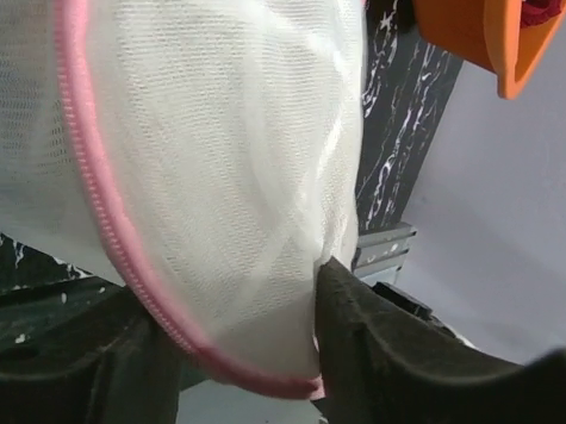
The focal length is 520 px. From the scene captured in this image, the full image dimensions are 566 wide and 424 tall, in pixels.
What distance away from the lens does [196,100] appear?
0.364 ft

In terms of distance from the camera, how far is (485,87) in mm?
695

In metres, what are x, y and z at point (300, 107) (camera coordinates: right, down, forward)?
(0.004, -0.027, 0.132)

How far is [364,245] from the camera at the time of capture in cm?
64.5

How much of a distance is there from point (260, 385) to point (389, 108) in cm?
45.0

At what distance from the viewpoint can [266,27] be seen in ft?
0.400

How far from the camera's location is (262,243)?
12.5 cm

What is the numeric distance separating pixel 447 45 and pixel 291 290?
41.2 centimetres

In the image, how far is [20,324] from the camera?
268 mm

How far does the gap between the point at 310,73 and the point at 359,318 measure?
6.8 cm

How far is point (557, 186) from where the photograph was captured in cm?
66.3

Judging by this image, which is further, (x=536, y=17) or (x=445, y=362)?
(x=536, y=17)

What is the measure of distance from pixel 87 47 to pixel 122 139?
0.019 m

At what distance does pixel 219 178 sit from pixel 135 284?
0.100ft

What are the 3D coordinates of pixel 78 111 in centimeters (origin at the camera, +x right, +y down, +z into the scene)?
(-3.7, -1.8, 9.2)

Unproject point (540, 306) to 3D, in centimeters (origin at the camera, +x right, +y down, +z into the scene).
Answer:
(33.3, 12.3, 68.5)

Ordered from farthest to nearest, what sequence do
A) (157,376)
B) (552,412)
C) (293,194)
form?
1. (293,194)
2. (157,376)
3. (552,412)

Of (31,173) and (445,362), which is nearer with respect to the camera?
(445,362)

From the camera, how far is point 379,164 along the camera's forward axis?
574 millimetres

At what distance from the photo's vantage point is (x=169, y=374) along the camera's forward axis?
0.107 m

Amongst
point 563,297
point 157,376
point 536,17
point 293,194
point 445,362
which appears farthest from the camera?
point 563,297

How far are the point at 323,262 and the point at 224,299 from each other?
0.028 meters

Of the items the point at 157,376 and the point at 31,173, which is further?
the point at 31,173
